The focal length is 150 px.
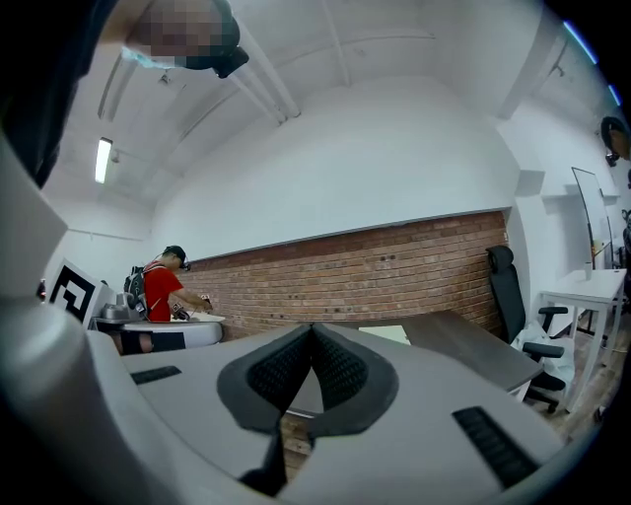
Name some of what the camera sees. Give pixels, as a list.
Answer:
- thin pale strip (387, 334)

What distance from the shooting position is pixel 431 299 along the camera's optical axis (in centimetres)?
87.8

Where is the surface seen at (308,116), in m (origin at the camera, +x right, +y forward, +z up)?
(-0.059, 1.236, 1.373)

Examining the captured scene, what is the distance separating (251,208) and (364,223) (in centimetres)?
101.0

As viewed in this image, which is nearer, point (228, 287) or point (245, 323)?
point (245, 323)

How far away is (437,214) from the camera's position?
0.806 meters

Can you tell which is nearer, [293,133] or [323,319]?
[323,319]

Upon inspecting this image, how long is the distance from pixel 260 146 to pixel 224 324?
2.083m

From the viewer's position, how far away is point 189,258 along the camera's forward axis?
1653 millimetres

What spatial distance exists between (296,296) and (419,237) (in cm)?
107.6

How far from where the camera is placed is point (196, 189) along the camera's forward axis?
1777 mm

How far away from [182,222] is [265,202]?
65.63 inches

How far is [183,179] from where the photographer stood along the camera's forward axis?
6.705 feet

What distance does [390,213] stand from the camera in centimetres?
91.4

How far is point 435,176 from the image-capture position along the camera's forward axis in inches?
32.14

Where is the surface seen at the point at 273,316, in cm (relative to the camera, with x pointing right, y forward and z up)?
(-37.1, 128.5, -60.9)

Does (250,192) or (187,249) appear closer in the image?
(250,192)

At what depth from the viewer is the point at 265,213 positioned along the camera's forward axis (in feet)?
4.125
